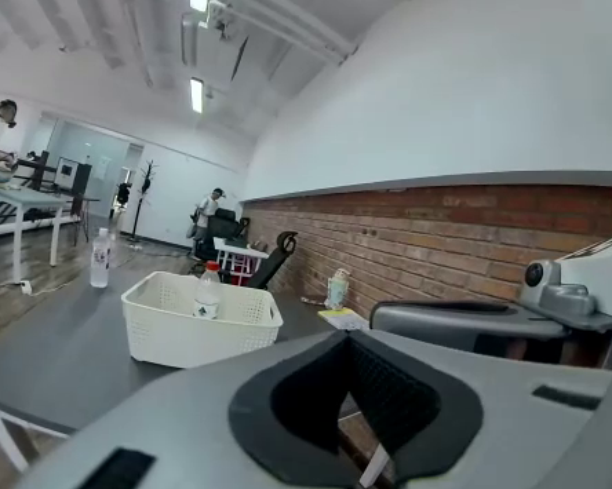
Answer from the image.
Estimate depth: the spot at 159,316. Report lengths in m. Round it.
approximately 0.39 meters

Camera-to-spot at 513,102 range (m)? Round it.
approximately 0.37 meters

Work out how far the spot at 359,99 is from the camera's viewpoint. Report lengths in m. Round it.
approximately 1.18 meters

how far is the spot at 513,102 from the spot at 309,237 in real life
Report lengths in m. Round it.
approximately 1.50 meters

